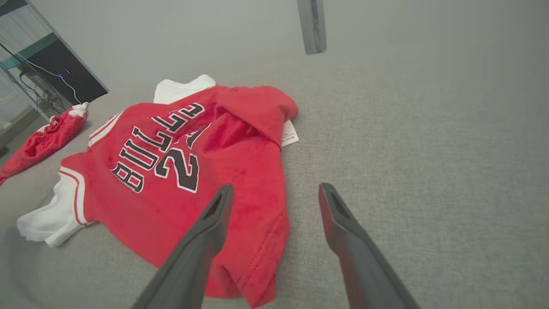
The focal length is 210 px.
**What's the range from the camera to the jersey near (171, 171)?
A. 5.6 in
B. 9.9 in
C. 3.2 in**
B

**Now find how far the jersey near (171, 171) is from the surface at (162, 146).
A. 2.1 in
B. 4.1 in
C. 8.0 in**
A

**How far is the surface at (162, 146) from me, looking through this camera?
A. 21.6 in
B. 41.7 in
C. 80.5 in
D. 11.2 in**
D

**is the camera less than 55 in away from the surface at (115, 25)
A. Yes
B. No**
A

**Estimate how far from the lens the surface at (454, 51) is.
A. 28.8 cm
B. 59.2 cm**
A

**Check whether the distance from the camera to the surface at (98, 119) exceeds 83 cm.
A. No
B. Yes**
A

